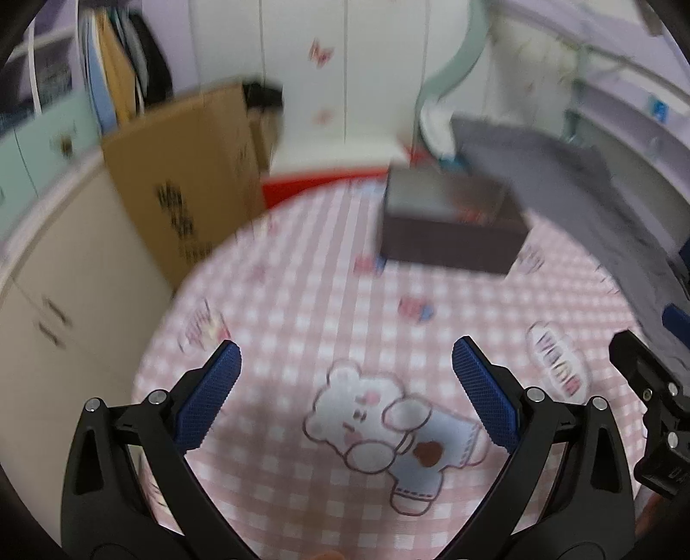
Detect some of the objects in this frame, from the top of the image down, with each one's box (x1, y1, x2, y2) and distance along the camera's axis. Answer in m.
1. white cabinet: [346, 0, 427, 144]; 0.937 m
2. white cabinet: [262, 0, 346, 142]; 0.908 m
3. brown cardboard box: [103, 84, 264, 289]; 0.642 m
4. brown cardboard box: [248, 109, 282, 171]; 1.006 m
5. dark gray open box: [380, 167, 530, 274]; 0.215 m
6. small blue object: [452, 339, 519, 453]; 0.068 m
7. small blue object: [175, 342, 242, 453]; 0.066 m
8. blue garment: [389, 409, 480, 501]; 0.149 m

